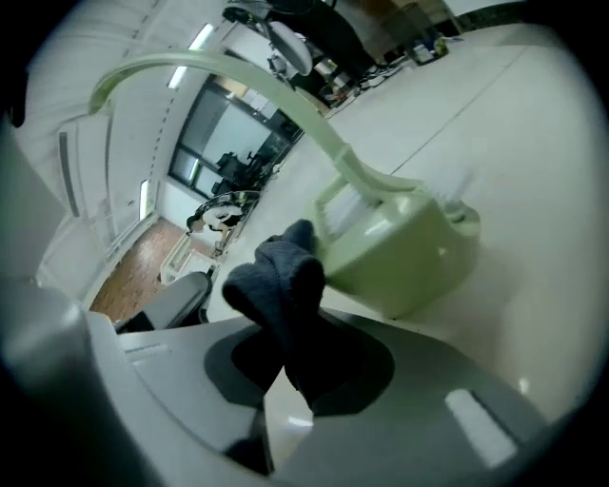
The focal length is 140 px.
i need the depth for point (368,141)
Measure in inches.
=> 12.5 in
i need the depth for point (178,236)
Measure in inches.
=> 141.6 in
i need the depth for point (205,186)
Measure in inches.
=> 129.2 in
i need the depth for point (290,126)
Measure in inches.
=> 101.0 in
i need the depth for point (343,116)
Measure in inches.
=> 28.1 in
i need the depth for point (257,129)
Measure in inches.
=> 100.9 in
